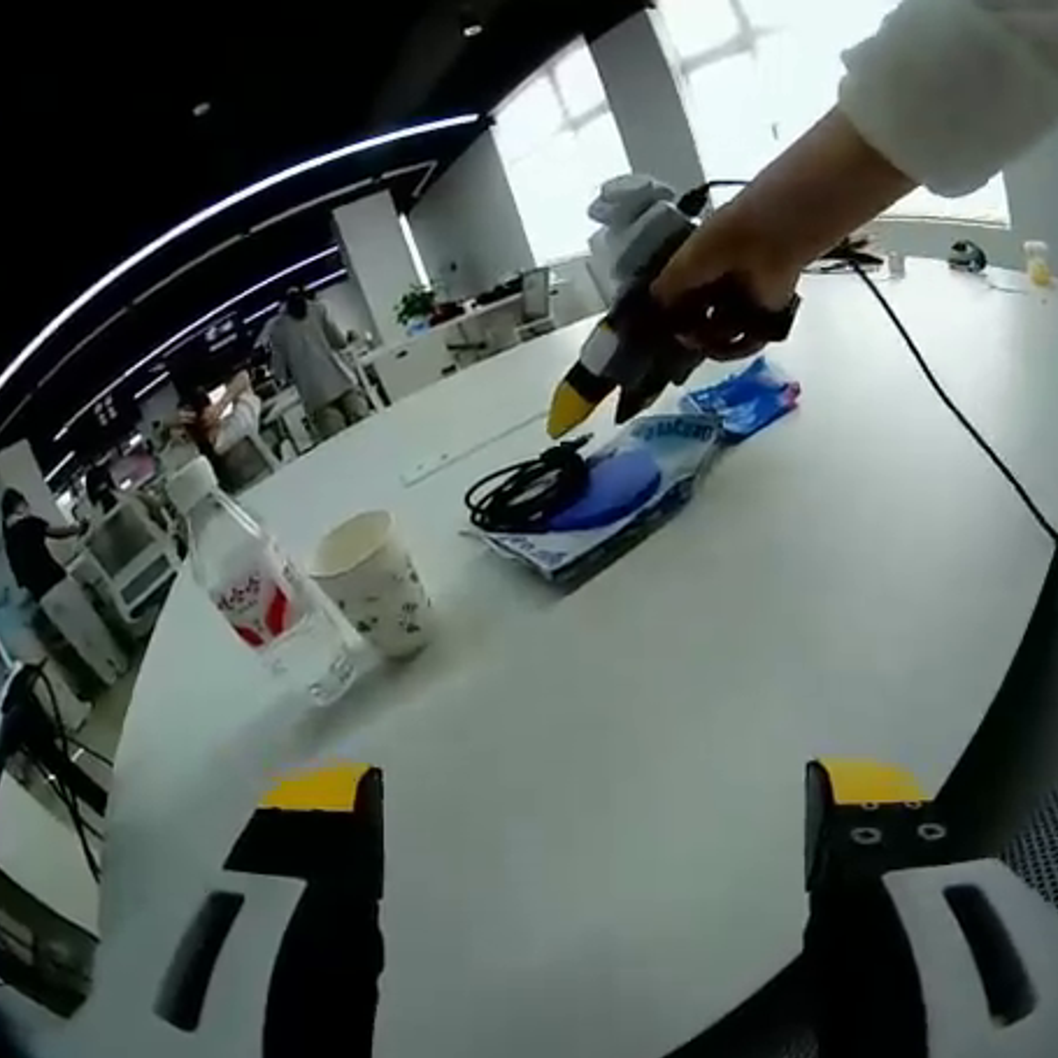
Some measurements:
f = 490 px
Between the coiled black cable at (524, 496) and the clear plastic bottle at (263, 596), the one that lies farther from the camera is the coiled black cable.
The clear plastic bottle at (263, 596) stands 164 millimetres high.
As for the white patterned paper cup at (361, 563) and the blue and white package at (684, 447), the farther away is the blue and white package.
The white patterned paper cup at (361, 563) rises 80 millimetres from the table.
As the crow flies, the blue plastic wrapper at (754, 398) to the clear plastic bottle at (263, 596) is 450 millimetres.
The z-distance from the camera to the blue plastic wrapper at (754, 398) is 455 millimetres.
